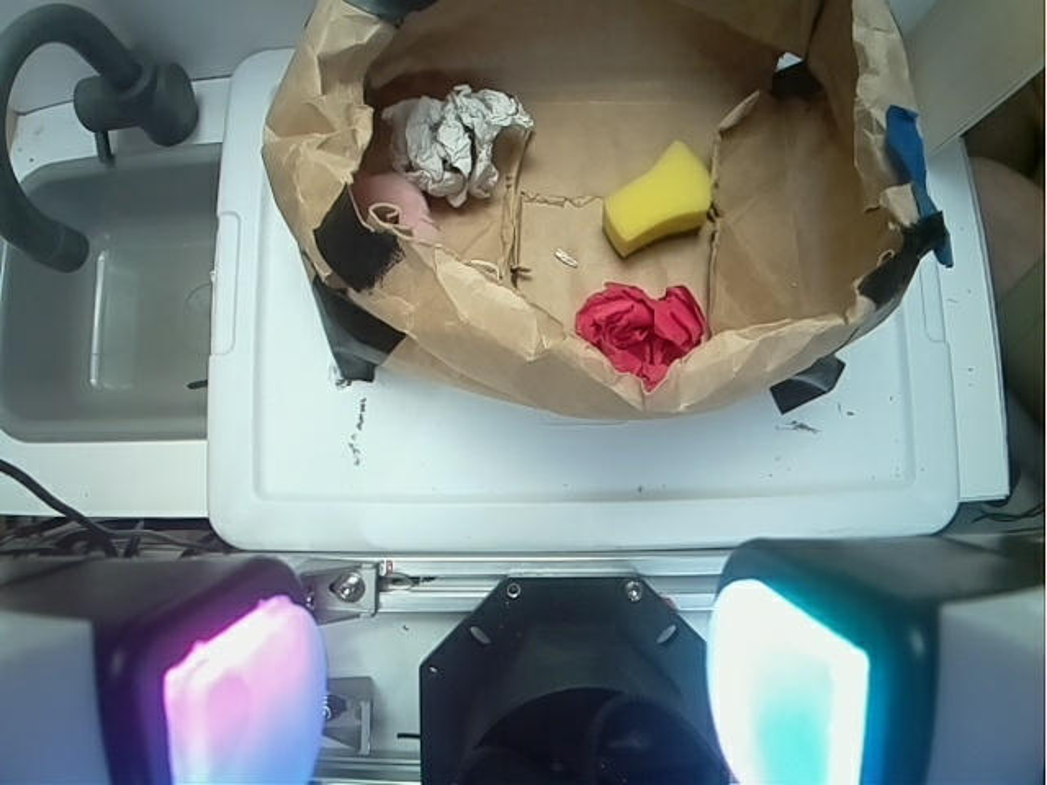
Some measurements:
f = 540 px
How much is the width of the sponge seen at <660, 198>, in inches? 1.4 inches
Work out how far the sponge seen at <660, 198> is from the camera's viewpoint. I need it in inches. Its depth is about 10.4 inches.
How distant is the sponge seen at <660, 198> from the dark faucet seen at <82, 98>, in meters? It's about 0.332 meters.
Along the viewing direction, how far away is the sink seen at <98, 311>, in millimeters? Roughly 327 millimeters.
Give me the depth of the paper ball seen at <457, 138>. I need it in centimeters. It's about 25.8 centimeters away.
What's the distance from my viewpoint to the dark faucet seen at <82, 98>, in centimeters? It's 28.7 centimeters away.
